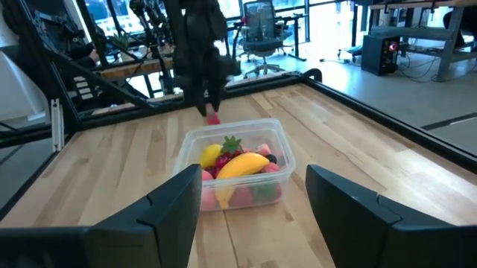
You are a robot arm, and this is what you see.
To grasp the lemon, the jaws have to slide left.
The forward offset of the lemon from the gripper's fingertips along the gripper's pointing direction is 28.7 cm.
